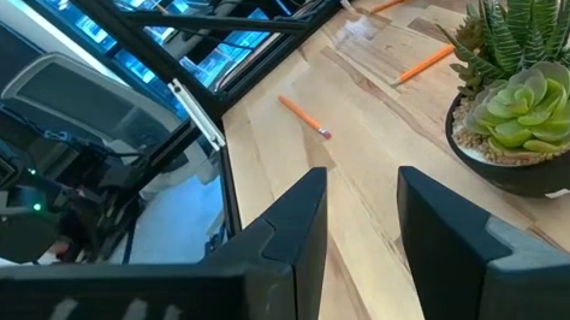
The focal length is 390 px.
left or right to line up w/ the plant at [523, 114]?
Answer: Right
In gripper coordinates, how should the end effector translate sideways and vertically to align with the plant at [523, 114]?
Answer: 3.9 inches to the right; 0.8 inches down
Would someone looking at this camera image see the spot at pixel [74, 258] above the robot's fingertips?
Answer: No
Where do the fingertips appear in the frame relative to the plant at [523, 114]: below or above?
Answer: Below
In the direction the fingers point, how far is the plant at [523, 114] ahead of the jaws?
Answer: 4.3 inches
